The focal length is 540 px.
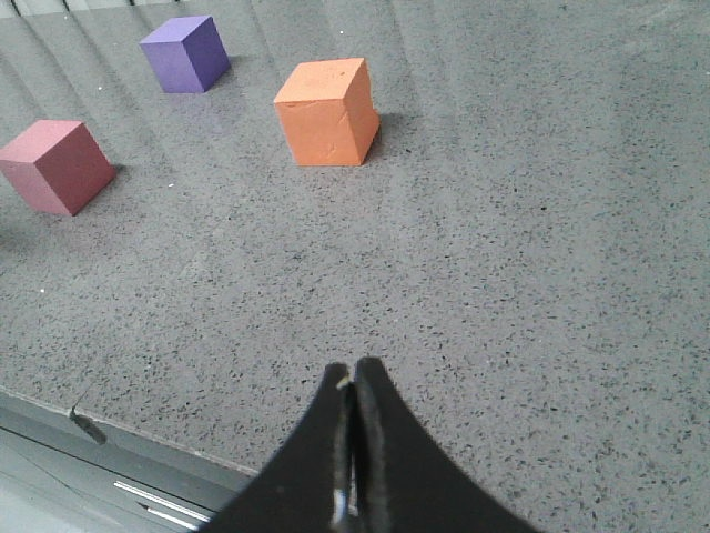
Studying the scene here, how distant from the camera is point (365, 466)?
0.089 metres

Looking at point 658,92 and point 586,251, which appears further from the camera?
point 658,92

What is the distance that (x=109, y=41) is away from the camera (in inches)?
31.72

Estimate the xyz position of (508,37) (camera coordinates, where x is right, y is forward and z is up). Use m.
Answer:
(0.154, 0.538, 0.211)

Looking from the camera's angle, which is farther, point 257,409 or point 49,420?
point 49,420

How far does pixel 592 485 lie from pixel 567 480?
0.40 inches

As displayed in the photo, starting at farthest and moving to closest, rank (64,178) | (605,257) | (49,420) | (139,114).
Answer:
(139,114) > (64,178) > (49,420) > (605,257)

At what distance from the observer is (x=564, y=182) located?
374 millimetres

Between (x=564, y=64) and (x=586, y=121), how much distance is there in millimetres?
90

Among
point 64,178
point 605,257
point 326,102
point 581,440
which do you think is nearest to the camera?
point 581,440

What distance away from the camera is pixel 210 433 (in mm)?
298

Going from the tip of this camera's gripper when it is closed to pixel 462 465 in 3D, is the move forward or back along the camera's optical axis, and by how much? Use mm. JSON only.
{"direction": "forward", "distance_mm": 138}

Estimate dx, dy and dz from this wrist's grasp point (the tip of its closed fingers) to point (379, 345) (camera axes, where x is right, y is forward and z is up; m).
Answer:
(0.013, 0.197, -0.021)

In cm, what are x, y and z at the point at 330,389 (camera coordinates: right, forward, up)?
(-0.4, 9.8, -2.4)

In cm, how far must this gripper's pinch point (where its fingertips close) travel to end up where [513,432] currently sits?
17.0

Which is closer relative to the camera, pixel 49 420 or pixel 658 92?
pixel 49 420

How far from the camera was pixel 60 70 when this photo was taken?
0.767 m

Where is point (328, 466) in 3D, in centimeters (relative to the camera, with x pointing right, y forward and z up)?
(-0.3, 7.5, -2.9)

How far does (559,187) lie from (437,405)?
0.597 feet

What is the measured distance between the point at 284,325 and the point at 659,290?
0.214 metres

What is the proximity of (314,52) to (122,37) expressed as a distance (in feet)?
1.188

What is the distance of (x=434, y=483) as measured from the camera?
70 mm

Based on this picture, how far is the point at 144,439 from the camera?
1.013ft

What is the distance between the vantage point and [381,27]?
24.60 inches

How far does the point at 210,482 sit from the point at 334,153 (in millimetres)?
257

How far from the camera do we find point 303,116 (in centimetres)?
42.5

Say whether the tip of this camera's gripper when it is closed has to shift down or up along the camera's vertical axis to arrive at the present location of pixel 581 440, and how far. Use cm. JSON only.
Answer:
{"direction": "down", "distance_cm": 5.3}
